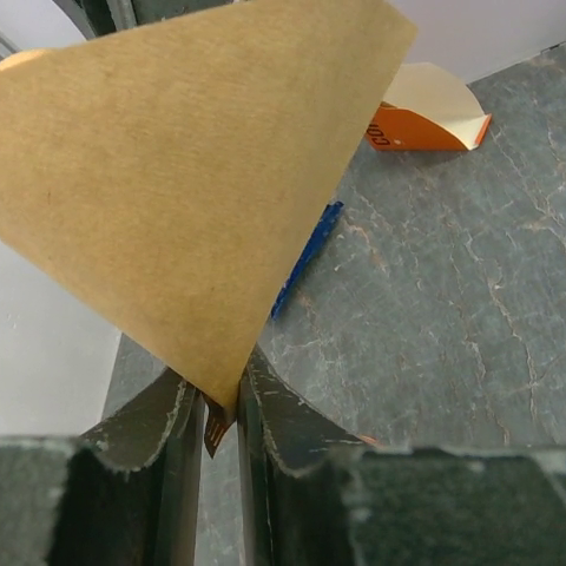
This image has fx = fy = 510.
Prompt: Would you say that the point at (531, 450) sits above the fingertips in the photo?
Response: no

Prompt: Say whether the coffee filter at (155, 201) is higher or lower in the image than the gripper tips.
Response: higher

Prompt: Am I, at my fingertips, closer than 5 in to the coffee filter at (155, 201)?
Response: yes

